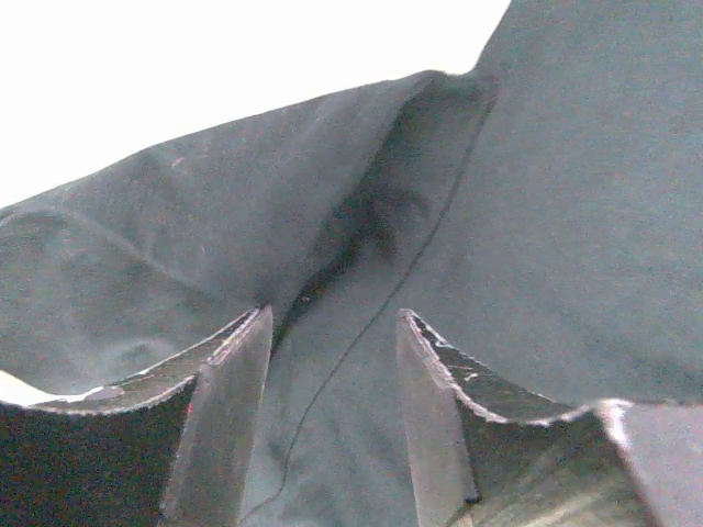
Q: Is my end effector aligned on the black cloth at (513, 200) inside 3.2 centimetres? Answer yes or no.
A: No
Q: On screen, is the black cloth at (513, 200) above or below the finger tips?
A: Above
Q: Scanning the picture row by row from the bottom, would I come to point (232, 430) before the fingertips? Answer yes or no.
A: Yes
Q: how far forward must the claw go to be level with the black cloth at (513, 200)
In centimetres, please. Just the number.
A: 6.0
